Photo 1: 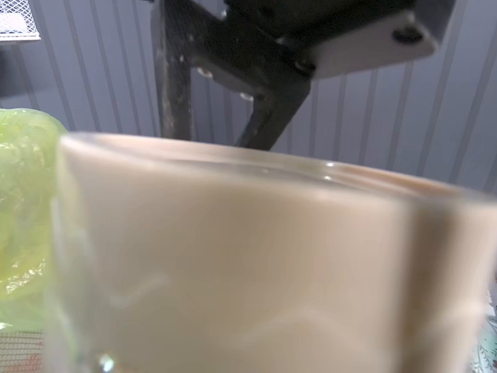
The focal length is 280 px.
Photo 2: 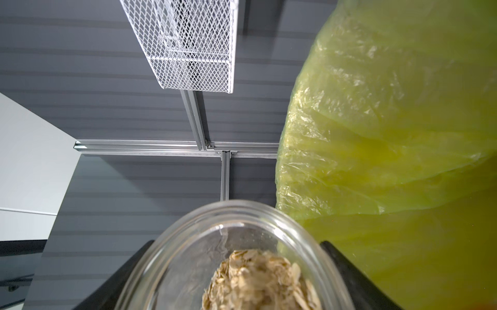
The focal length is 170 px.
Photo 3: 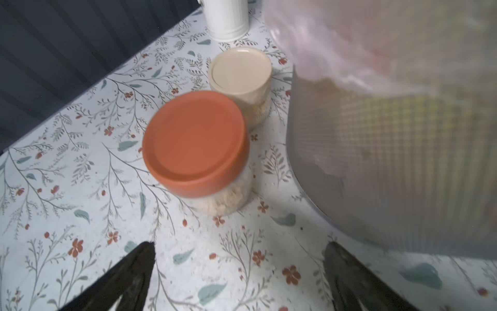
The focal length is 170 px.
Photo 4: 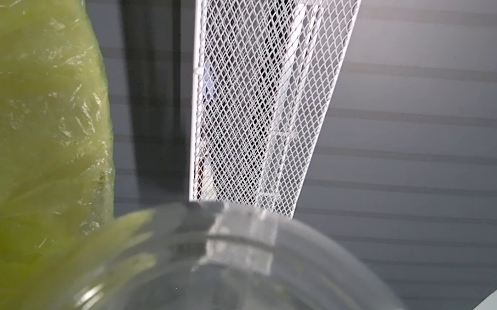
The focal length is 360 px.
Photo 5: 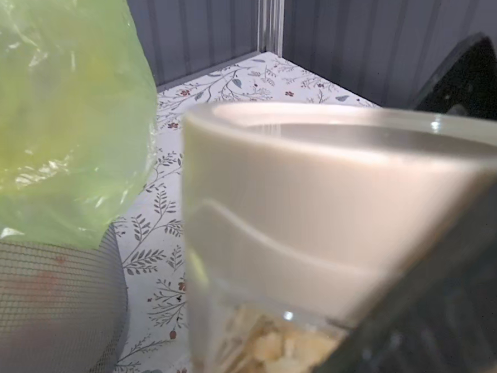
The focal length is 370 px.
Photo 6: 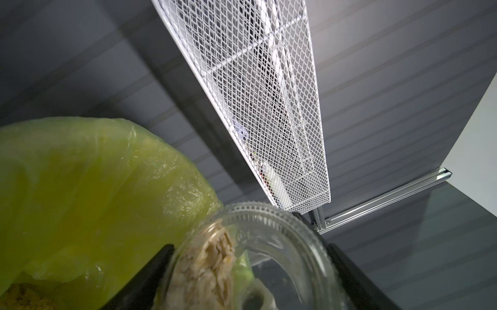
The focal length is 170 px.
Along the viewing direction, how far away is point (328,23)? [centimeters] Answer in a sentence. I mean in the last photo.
The depth of point (328,23) is 26.9 centimeters.
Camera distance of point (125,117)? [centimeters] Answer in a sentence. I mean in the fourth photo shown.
Along the camera's viewing axis, point (125,117) is 43.3 centimeters out.
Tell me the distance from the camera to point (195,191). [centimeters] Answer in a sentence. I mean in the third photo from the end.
Seen from the camera, point (195,191) lies at a depth of 33.6 centimeters.
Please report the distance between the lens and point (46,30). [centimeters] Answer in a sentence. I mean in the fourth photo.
Point (46,30) is at a depth of 18.0 centimeters.
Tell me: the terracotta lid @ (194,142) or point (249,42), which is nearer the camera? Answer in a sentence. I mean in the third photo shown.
When the terracotta lid @ (194,142) and point (249,42) are compared by distance to the camera, the closer is the terracotta lid @ (194,142).
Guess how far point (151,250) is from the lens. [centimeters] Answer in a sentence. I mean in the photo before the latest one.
Measured from the camera, point (151,250) is 44.3 centimeters away.
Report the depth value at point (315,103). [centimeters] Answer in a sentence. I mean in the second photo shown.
Point (315,103) has a depth from the camera of 13.8 centimeters.
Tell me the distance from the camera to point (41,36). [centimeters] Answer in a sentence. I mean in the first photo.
The camera depth at point (41,36) is 48.3 centimeters.
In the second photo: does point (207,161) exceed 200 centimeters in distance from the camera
no
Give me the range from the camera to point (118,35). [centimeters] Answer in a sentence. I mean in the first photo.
The z-distance from the camera to point (118,35) is 62.0 centimeters.
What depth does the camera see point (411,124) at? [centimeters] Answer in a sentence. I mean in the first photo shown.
Point (411,124) sits 58.2 centimeters from the camera.
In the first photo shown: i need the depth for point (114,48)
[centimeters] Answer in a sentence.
The range from the camera to point (114,48) is 61.5 centimeters.
